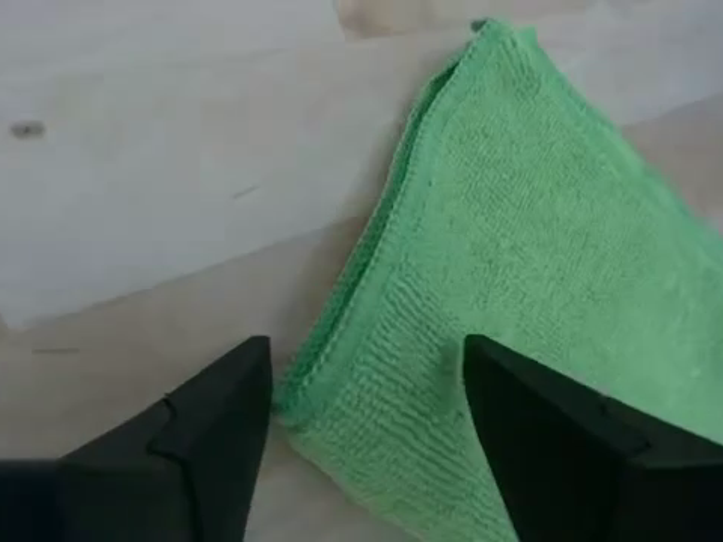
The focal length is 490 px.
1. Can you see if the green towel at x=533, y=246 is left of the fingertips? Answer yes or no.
no
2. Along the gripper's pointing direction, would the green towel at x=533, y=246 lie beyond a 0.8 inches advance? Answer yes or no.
yes
